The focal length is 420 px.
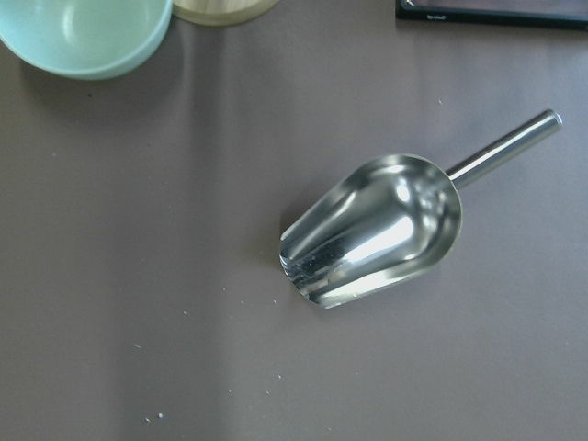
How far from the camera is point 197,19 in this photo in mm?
358

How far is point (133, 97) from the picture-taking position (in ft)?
1.171

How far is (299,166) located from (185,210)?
0.103 m

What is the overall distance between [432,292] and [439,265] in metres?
0.024

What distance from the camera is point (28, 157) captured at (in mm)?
351

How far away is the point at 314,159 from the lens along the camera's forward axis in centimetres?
36.2

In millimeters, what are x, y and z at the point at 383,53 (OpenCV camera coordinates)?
(77, -143, 368)

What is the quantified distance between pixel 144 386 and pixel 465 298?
0.914 ft

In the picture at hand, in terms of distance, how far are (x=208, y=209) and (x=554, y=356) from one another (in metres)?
0.323

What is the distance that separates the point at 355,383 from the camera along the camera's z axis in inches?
14.05

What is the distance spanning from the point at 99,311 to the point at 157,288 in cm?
5.1

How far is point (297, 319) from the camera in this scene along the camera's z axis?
356 mm

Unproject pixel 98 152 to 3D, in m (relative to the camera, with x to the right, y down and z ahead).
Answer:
(-0.164, -0.056, 0.354)

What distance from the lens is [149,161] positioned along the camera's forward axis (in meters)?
0.355

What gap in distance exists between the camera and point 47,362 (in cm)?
34.5

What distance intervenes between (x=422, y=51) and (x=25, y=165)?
0.349 m

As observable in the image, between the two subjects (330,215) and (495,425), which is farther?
(495,425)

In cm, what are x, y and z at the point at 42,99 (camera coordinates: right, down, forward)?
(-21.0, -10.0, 35.3)

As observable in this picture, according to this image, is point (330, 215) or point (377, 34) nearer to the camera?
point (330, 215)

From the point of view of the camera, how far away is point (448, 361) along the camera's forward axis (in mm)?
361
